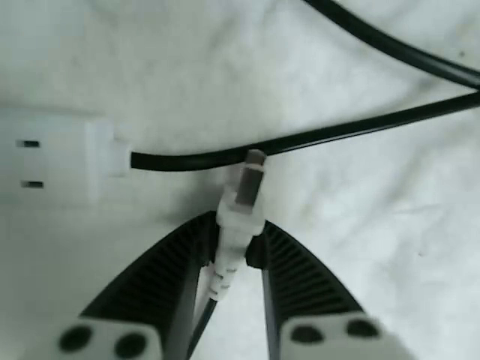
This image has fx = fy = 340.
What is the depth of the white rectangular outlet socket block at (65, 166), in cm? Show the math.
Physical size ~ 3.4 cm
Edges: (65, 113), (65, 207)
Size in pixels = 207 - 113 = 94 px
Depth = focal length * physical size / size in pixels = 340 * 3.4 / 94 = 12.3 cm
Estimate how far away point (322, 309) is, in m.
0.087
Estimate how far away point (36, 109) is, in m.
0.114
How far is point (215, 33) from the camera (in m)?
0.108
